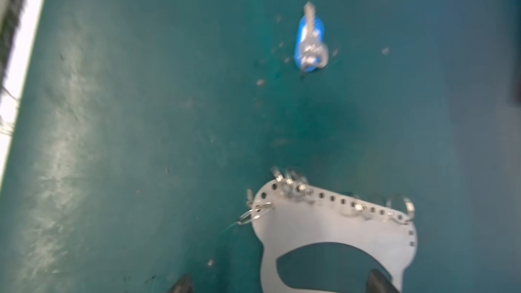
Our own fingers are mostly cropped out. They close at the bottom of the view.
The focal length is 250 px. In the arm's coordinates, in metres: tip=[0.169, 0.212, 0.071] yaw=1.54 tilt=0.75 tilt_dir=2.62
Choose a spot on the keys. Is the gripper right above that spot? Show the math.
Keys: pixel (310, 43)
Going straight down, the gripper lands at: (229, 248)
Gap right in the picture ≈ 0.064 m
Gap up in the picture ≈ 0.145 m
Picture right, in the arm's axes = (cos(yaw), sin(yaw)) = (cos(1.54), sin(1.54)) = (0.031, 1.000)
Picture up, in the arm's axes = (-sin(yaw), cos(yaw)) = (-1.000, 0.031)
Move = gap right × picture right + gap up × picture up = 0.064 × (0.031, 1.000) + 0.145 × (-1.000, 0.031) = (-0.143, 0.068) m
Goal = tip + move = (0.169, 0.212) + (-0.143, 0.068) = (0.026, 0.280) m
Distance to move = √((-0.143)² + 0.068²) = 0.158 m
Lined up (within 0.02 m)? 0.158 ≥ 0.02, so no
